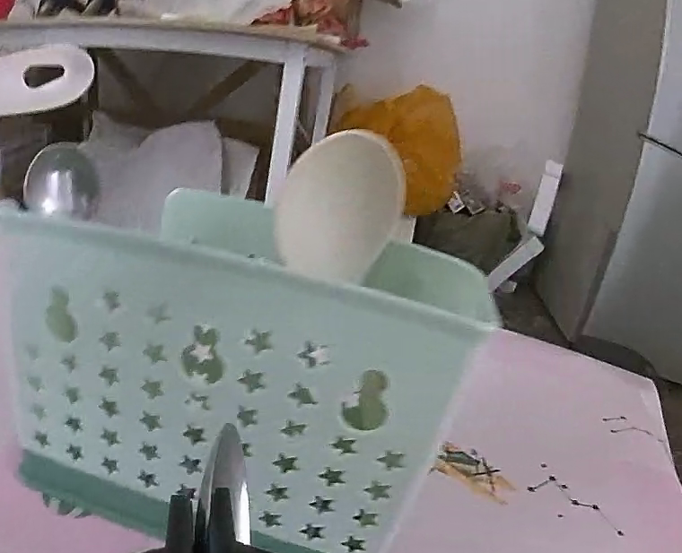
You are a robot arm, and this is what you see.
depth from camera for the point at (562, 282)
188.8 cm.
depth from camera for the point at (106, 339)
18.8 cm.
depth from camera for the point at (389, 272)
21.8 cm.
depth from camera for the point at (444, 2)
188.2 cm.
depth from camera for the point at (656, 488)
35.1 cm.
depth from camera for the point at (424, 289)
21.6 cm.
